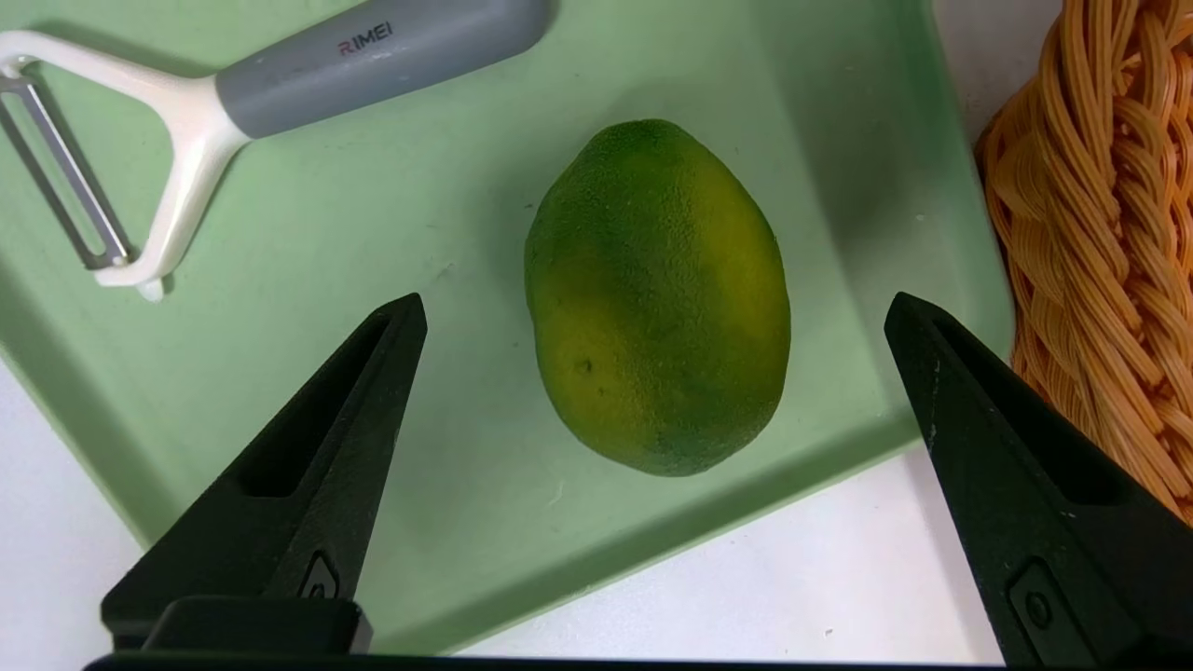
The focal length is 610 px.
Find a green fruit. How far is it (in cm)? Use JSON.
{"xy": [658, 298], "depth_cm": 12.3}
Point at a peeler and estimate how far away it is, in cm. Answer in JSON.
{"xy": [232, 102], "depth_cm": 15.0}
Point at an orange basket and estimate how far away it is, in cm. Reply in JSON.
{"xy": [1090, 232], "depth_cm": 11.0}
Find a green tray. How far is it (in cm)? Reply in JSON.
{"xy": [462, 410], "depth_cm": 18.9}
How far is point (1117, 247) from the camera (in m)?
0.108
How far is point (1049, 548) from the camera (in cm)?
7.7
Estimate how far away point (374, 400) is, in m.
0.101
